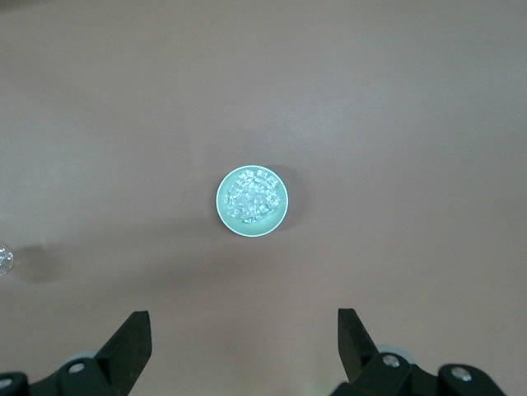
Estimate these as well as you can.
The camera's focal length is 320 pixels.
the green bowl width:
13.4 cm
